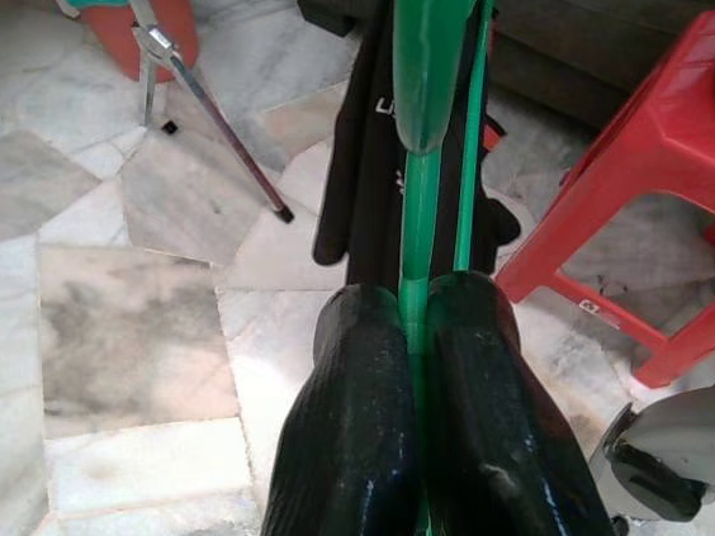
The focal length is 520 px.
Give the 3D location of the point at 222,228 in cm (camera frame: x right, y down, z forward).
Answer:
(-25.7, -7.5, 100.0)

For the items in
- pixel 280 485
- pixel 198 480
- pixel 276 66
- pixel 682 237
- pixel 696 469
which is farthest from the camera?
pixel 276 66

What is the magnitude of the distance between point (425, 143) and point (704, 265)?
1088 mm

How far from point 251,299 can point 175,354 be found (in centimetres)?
15.8

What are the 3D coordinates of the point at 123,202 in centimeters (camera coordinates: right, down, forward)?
(-45.8, -12.9, 102.7)

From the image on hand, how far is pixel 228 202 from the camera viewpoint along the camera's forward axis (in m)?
1.026

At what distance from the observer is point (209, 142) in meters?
1.090

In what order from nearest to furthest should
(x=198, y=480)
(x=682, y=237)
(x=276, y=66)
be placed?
(x=198, y=480) < (x=682, y=237) < (x=276, y=66)

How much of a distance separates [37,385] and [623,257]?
1.068 meters

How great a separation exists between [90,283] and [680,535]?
1.067 meters

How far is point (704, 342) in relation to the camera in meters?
0.730

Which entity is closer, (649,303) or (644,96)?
(644,96)

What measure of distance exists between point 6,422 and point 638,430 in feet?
3.013

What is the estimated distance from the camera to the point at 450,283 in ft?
0.289

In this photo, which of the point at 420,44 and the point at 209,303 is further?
the point at 209,303

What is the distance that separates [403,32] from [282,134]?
1080 mm

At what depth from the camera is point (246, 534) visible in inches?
30.41

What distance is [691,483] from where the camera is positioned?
43.1 centimetres

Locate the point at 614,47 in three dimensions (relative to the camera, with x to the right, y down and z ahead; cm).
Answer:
(42.0, -36.1, 83.0)

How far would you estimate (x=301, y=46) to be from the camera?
47.80 inches

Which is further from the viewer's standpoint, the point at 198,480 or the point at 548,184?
the point at 548,184

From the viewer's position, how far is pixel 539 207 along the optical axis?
102.5 cm

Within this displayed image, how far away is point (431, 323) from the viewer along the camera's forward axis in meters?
0.081
